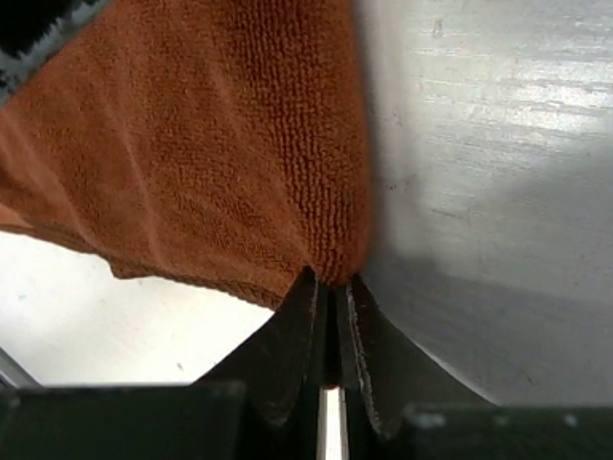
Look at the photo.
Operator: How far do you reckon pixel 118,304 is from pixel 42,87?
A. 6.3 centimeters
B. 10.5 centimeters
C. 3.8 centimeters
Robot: B
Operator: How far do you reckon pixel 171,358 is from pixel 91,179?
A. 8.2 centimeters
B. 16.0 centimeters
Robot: A
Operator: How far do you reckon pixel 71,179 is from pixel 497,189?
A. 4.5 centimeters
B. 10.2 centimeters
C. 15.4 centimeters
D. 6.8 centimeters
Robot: C
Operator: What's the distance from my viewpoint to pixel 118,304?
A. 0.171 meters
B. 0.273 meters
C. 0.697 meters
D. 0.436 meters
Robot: B
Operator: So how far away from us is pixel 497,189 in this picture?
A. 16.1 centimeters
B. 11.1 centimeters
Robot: B
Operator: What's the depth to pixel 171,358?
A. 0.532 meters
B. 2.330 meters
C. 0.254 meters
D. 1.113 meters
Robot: C
